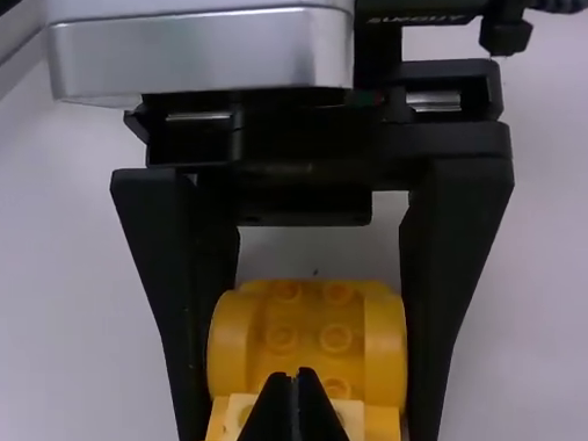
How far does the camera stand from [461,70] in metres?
0.114

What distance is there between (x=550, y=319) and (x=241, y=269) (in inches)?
4.35

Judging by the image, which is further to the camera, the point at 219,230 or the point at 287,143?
the point at 219,230

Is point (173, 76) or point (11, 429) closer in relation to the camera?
point (173, 76)

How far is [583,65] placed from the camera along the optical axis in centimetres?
25.9

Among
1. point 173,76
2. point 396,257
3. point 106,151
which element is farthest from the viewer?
point 106,151

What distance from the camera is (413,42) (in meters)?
0.297

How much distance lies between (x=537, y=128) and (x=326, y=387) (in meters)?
0.178

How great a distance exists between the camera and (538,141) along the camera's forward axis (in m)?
0.217

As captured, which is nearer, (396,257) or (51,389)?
(51,389)

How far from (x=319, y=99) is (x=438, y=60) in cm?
3.3

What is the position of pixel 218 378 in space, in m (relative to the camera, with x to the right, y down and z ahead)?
(-0.020, 0.041, 0.117)

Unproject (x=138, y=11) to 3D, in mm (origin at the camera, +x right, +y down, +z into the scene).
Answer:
(-24, -32, 70)

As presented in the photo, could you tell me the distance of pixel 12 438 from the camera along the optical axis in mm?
140

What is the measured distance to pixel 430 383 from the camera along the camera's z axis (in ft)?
0.378

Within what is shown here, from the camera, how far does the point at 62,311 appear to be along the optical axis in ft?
0.566

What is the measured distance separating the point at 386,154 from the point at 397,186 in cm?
1.7

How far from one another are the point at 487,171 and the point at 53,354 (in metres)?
0.153

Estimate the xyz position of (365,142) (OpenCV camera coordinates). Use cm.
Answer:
(1.7, -1.8, 10.7)

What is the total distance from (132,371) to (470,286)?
0.367 feet

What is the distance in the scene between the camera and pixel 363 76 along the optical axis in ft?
0.372

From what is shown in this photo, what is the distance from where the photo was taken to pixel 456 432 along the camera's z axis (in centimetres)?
12.9

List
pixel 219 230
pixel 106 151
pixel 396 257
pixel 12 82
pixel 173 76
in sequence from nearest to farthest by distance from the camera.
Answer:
1. pixel 173 76
2. pixel 219 230
3. pixel 396 257
4. pixel 106 151
5. pixel 12 82
